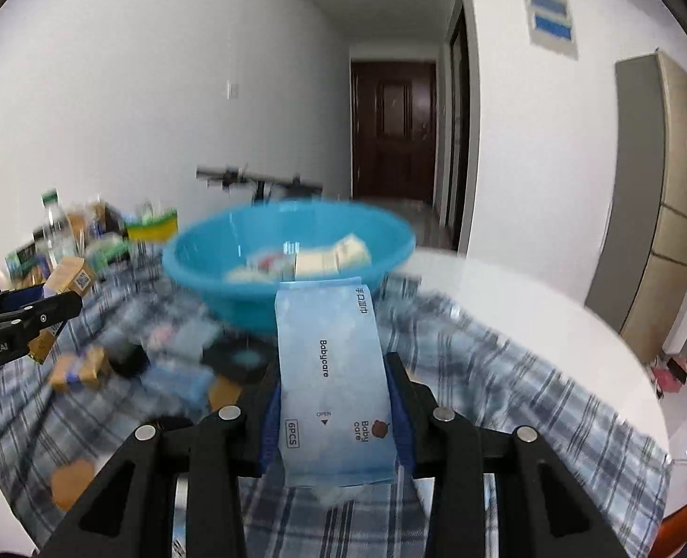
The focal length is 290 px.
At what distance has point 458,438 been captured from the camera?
0.207 ft

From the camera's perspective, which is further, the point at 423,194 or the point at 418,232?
the point at 423,194

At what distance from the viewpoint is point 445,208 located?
3.159 meters

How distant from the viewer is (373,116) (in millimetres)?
3621

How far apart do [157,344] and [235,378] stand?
0.127 m

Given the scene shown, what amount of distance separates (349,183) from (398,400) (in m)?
4.141

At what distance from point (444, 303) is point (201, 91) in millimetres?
1317

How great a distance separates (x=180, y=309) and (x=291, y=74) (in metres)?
2.135

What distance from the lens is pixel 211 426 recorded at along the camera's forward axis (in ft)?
0.215

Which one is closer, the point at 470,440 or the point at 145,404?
the point at 470,440

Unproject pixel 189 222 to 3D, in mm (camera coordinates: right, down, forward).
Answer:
(-662, -248, 1107)

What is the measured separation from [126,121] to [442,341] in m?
1.101

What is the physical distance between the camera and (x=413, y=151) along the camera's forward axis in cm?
372.0

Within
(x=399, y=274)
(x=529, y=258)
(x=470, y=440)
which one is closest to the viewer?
(x=470, y=440)

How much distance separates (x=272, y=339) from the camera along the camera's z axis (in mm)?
312

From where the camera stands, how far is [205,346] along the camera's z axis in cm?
28.3

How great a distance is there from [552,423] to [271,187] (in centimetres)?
106.1

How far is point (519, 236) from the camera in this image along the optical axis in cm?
142.4

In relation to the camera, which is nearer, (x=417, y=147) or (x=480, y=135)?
(x=480, y=135)

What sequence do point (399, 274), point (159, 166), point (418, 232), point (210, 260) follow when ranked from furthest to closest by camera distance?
point (418, 232) > point (159, 166) > point (399, 274) > point (210, 260)

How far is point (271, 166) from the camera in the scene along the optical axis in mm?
1779

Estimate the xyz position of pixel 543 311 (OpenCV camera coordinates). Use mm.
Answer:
(319, 50, 378)

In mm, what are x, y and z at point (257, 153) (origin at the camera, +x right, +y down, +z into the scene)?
(-511, -761, 1567)
